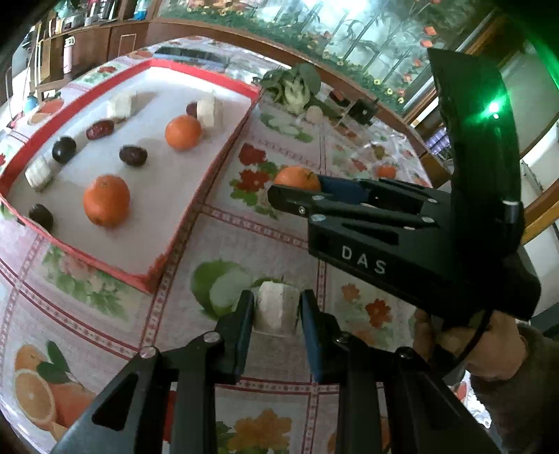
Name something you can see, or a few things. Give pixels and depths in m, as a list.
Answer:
- pale white chunk (276, 308): 0.105 m

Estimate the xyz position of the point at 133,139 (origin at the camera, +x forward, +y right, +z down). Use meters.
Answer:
(0.160, -0.140, -0.099)

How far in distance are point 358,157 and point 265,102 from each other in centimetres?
18.7

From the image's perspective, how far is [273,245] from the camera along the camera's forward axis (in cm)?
17.9

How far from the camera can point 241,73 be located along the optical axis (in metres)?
0.33

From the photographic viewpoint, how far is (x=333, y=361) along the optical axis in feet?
0.22

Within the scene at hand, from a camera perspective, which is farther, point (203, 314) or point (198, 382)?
point (203, 314)

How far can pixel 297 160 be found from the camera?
25.0 centimetres

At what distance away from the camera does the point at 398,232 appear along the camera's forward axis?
0.07 meters

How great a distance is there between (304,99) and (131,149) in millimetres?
281

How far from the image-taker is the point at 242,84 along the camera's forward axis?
24.4cm

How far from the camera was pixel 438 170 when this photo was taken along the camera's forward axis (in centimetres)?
118.7

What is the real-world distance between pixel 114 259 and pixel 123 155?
8.8 cm

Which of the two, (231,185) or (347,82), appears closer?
(231,185)

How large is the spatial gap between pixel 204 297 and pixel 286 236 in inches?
3.46

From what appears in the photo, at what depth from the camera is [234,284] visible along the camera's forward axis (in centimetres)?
14.9

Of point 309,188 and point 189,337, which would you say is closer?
point 189,337

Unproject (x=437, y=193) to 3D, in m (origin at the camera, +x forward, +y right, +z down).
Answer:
(0.122, 0.118, -0.035)
